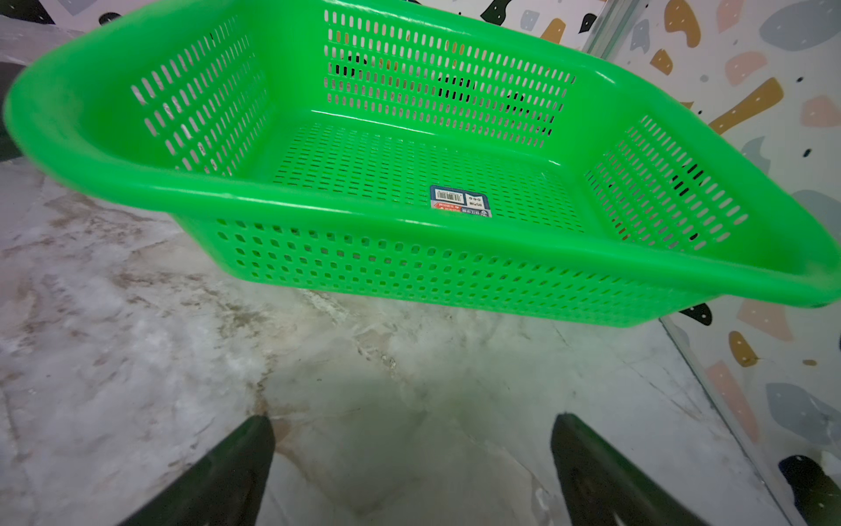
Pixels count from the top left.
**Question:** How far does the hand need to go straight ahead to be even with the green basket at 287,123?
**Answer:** About 240 millimeters.

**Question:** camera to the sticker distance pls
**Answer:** About 264 millimeters.

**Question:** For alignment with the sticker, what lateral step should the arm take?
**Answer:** Right by 33 millimeters.

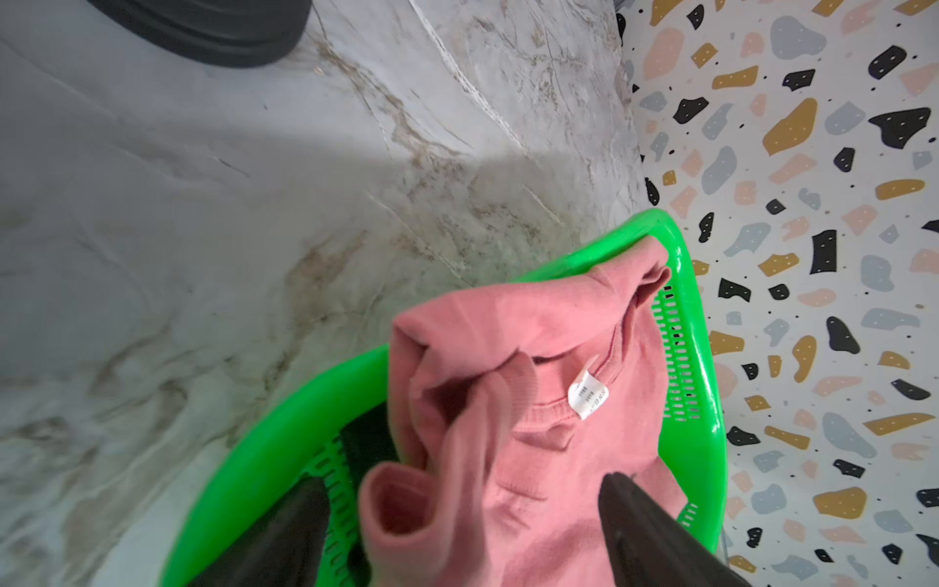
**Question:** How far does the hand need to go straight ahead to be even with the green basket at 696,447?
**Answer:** About 156 millimeters.

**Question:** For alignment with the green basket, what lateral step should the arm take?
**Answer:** Right by 218 millimeters.

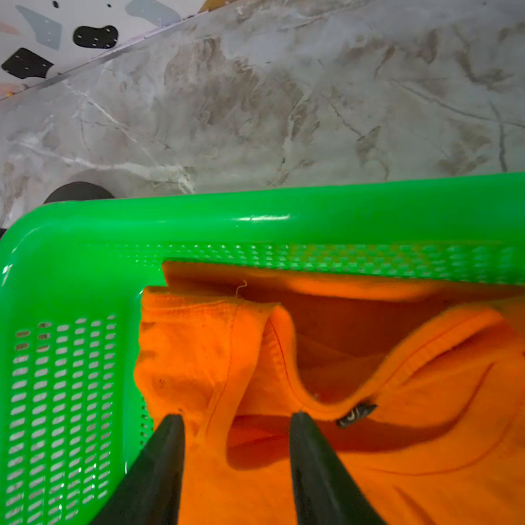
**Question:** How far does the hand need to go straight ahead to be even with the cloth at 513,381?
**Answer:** About 24 millimeters.

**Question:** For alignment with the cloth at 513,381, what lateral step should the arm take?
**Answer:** Right by 111 millimeters.

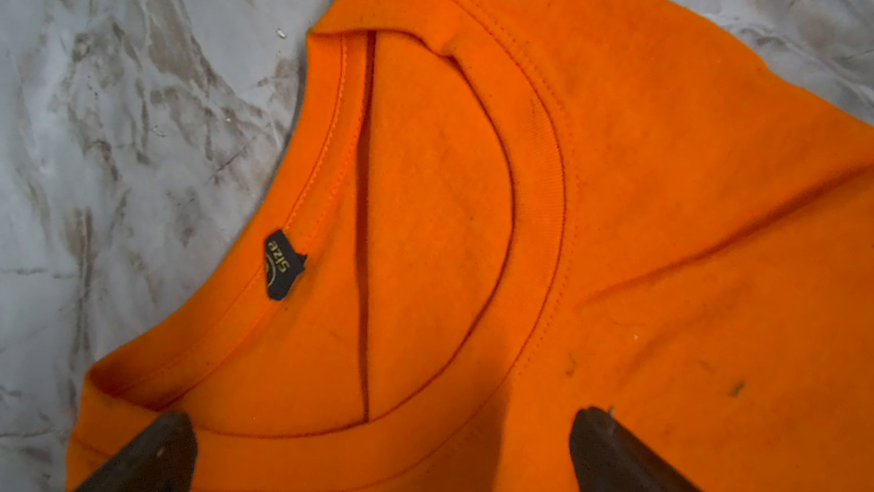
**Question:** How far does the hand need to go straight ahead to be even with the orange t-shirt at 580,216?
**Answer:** About 42 millimeters.

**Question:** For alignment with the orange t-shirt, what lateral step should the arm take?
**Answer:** Right by 60 millimeters.

